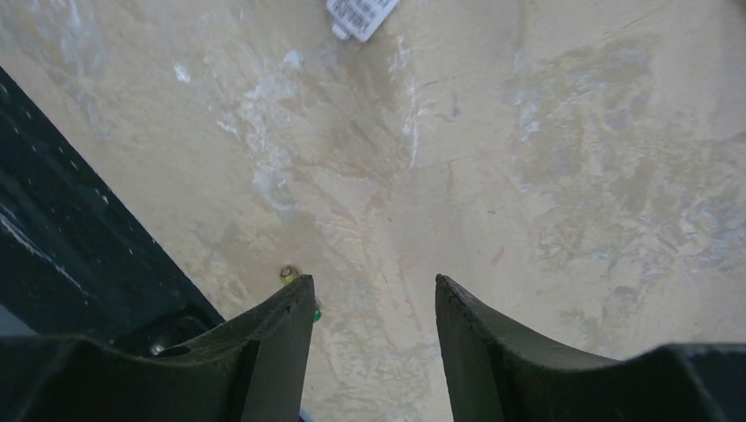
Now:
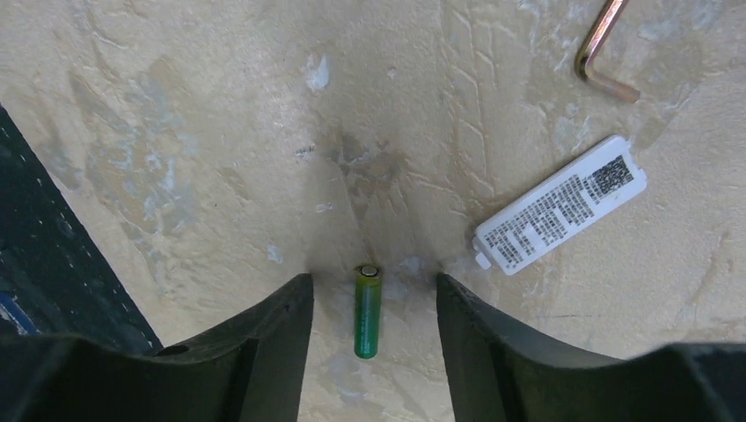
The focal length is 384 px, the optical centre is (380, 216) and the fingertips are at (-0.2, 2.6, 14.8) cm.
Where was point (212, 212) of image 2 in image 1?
[120, 42]
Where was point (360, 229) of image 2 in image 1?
[243, 33]
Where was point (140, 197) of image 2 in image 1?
[55, 39]
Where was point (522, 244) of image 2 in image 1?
[364, 11]
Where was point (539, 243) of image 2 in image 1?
[377, 7]
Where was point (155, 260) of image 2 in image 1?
[85, 104]
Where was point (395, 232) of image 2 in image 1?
[271, 28]
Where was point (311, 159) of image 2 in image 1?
out of view
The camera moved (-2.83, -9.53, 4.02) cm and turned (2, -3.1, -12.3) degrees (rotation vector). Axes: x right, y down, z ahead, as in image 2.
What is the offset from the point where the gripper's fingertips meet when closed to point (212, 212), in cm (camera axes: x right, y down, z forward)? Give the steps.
Same point in image 1: (120, 42)
Lens distortion: small
Without the rotation = (120, 42) rotated by (-2, 3.1, 12.3) degrees = (192, 16)
Disparity in y = 16 - 212 = -196 px
Pixels from centre = 16 - 216 = -200 px
Depth = (focal length · move down - pixels from centre · move ahead) / disparity = (384 · (-9.53) - (-200) · 4.02) / (-196) = (-3659.52 - (-804)) / (-196) = -2855.52 / (-196) = 14.6 cm
Right of the camera = (x - centre x) · depth / focal length = (212 - 380) · 14.6 / 384 = -6.4 cm
Down from the camera = (y - centre y) · depth / focal length = (212 - 216) · 14.6 / 384 = -0.2 cm
From the fingertips = (right, down, depth) - fingertips = (-6.4, -0.2, 14.6) - (-0.2, 2.6, 14.8) = (-6.2, -2.8, -0.2) cm
If I closed now, would that point be between the fingertips? no
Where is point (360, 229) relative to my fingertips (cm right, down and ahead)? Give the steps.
Same point in image 1: (243, 33)
Lens distortion: small
Without the rotation = (243, 33) rotated by (-2, 3.1, 12.3) degrees = (307, 30)
Disparity in y = 30 - 229 = -199 px
Pixels from centre = 30 - 216 = -186 px
Depth = (focal length · move down - pixels from centre · move ahead) / disparity = (384 · (-9.53) - (-186) · 4.02) / (-199) = (-3659.52 - (-747.72)) / (-199) = -2911.8 / (-199) = 14.6 cm
Right of the camera = (x - centre x) · depth / focal length = (360 - 380) · 14.6 / 384 = -0.8 cm
Down from the camera = (y - centre y) · depth / focal length = (229 - 216) · 14.6 / 384 = 0.5 cm
From the fingertips = (right, down, depth) - fingertips = (-0.8, 0.5, 14.6) - (-0.2, 2.6, 14.8) = (-0.6, -2.1, -0.2) cm
If I closed now, would that point be between the fingertips? maybe
